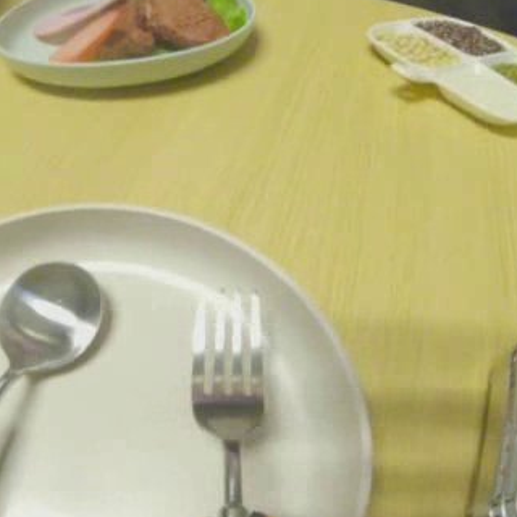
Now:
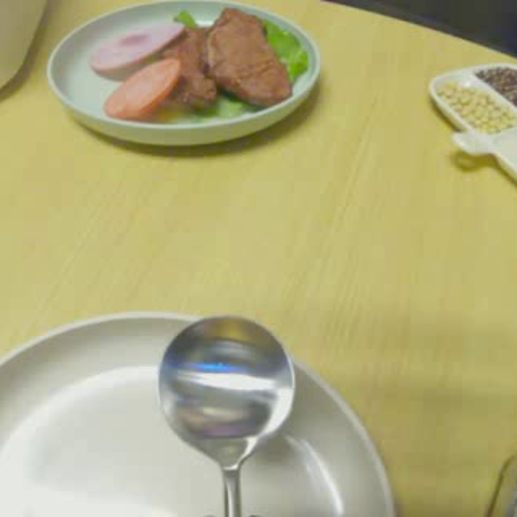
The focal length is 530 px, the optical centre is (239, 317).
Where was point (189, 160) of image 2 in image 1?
[129, 101]
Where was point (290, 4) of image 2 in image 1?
out of view
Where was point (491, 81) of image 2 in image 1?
[430, 29]
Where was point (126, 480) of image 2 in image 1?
[59, 399]
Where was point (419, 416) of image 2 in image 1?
[386, 320]
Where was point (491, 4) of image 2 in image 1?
out of view
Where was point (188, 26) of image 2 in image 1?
out of view
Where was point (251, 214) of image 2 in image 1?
[191, 141]
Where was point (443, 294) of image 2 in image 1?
[397, 204]
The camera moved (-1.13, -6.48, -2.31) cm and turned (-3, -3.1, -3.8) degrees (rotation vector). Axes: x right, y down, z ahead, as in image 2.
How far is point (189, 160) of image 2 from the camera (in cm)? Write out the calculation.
Match in image 1: (129, 101)
Lens distortion: too large to triangulate
Depth by eye: about 33.6 cm
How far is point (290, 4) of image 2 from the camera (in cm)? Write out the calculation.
Match in image 1: out of view, so can't triangulate
Depth by eye: about 45.8 cm
